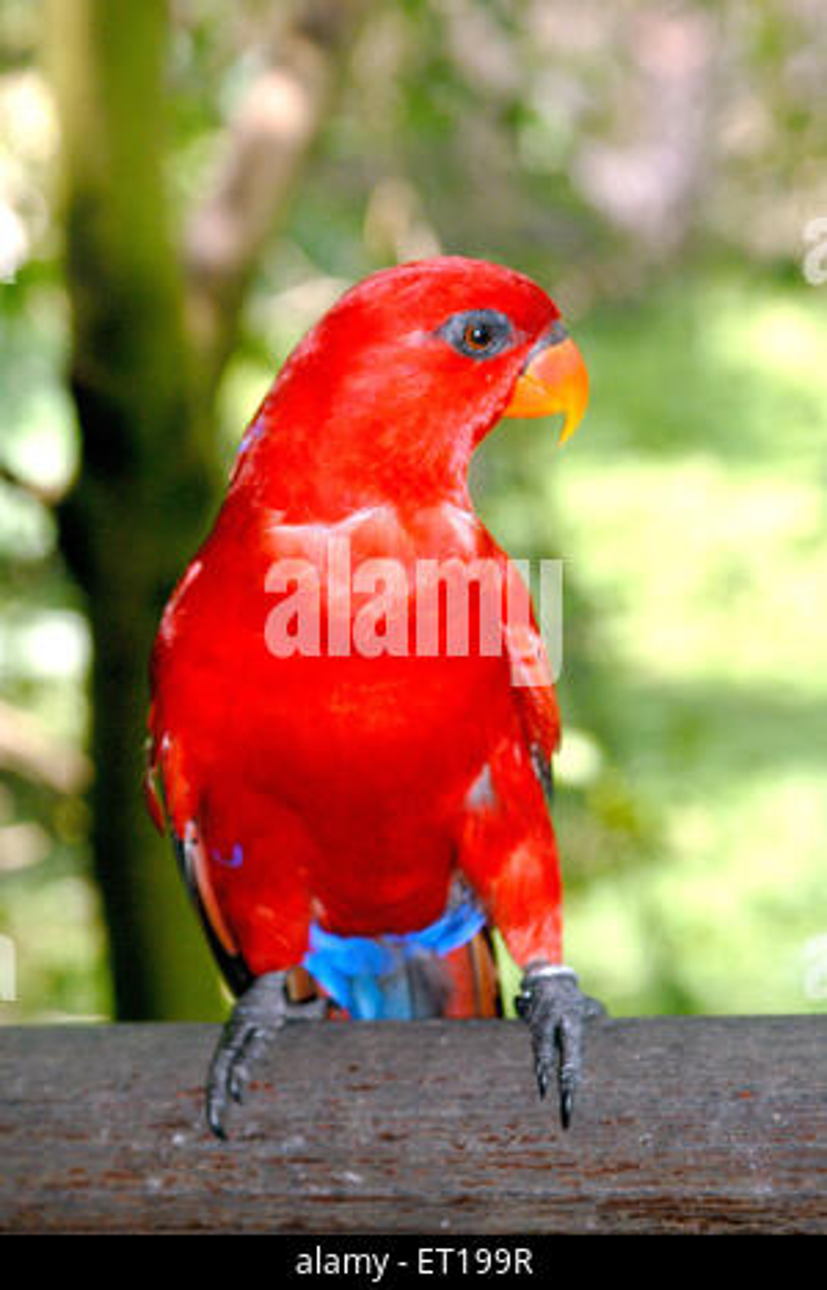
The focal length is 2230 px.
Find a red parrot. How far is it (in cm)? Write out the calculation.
Position in the image: (370, 687)
Endpoints: (221, 1134), (403, 265)
Apparent size = sqrt((403 - 221)**2 + (1134 - 265)**2) = 888 px
Real size ~ 21.0 cm
Depth = focal length * real size / apparent size = 2230 * 21.0 / 888 = 52.7 cm
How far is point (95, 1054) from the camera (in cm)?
54.1
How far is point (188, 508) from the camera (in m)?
0.738
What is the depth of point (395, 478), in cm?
51.5
